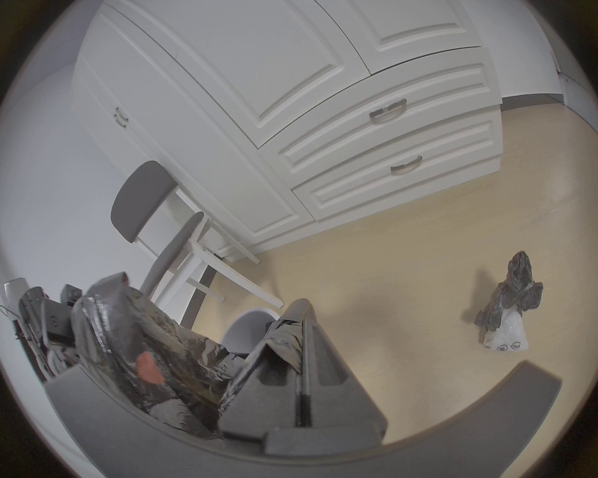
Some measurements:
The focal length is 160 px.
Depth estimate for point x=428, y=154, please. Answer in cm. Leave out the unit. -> 38.0
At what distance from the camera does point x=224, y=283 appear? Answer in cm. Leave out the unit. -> 102.7
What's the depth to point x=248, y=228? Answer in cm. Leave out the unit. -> 81.2
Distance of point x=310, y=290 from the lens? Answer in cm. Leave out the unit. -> 57.6
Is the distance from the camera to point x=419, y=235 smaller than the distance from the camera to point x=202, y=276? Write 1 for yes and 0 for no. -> 1
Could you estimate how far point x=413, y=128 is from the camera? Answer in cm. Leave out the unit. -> 33.2
